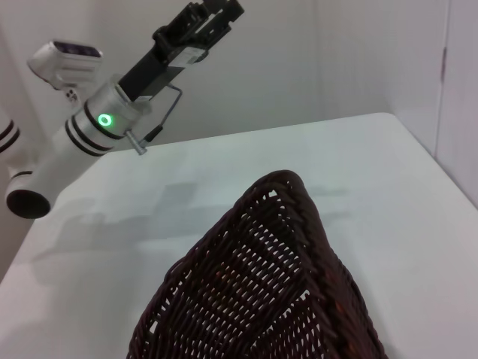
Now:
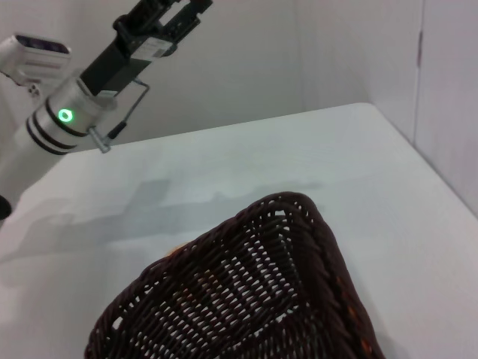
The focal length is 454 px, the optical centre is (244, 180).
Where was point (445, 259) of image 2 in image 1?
[464, 270]
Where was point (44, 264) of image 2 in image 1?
[77, 262]
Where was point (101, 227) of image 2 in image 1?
[131, 228]
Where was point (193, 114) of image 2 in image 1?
[216, 119]
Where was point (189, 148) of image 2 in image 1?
[214, 153]
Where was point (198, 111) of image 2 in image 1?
[221, 116]
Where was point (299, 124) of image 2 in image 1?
[321, 132]
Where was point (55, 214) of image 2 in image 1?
[86, 214]
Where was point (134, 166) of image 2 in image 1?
[161, 169]
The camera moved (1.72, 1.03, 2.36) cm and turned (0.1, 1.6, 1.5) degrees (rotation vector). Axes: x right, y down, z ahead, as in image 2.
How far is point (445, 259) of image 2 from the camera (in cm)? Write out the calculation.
Match in image 1: (464, 270)
Lens distortion: small
Without the rotation = (464, 270) rotated by (-0.1, -1.6, -1.5) degrees = (451, 264)
Shift in x = 451 - 445 = 6 px, too small to triangulate
Depth by eye ~ 48.1 cm
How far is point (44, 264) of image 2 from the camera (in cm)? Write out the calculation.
Match in image 1: (77, 262)
Lens distortion: small
Without the rotation = (77, 262) rotated by (-0.1, -1.6, -1.5) degrees = (65, 268)
Shift in x = 65 - 44 = 21 px
Pixels from centre = 65 - 244 = -179 px
Depth = (focal length * move right - pixels from centre * move ahead) / shift = (454 * 1.72 - (-179) * 2.36) / 21 = (780.88 - (-422.44)) / 21 = 1203.32 / 21 = 57.3 cm
